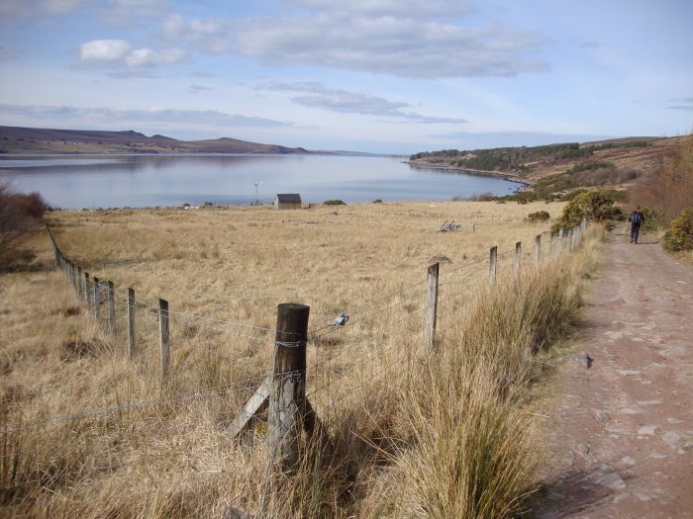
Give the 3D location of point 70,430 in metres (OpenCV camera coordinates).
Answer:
(-2.00, 1.25, 3.95)

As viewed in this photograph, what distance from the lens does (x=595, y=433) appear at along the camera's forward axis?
4.52 meters

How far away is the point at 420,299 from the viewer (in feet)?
40.9

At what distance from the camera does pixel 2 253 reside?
22.1 meters

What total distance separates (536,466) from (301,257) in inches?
784

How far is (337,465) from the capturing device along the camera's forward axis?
358 cm

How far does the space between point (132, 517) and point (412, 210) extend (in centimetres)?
6032

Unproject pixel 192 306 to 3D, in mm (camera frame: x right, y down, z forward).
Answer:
(-3720, 1148, 13125)

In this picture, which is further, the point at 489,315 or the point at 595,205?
the point at 595,205

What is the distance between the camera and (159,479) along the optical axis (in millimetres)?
3123

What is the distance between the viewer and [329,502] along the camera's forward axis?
10.7 ft

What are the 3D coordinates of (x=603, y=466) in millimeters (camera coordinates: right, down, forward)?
(1886, 1519, 3986)

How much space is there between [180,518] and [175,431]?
0.94 m

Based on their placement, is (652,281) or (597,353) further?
(652,281)

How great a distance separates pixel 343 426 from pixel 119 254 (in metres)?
23.4

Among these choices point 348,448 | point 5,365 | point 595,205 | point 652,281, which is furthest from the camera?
point 595,205

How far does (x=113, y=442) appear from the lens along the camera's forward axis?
4145 mm

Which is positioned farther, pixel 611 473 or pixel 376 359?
pixel 376 359

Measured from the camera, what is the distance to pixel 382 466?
375cm

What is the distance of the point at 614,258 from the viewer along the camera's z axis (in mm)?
17797

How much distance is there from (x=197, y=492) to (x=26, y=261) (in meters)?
23.3

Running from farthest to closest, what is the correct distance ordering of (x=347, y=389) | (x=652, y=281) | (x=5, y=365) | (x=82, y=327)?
1. (x=652, y=281)
2. (x=82, y=327)
3. (x=5, y=365)
4. (x=347, y=389)

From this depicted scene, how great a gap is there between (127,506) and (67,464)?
876mm
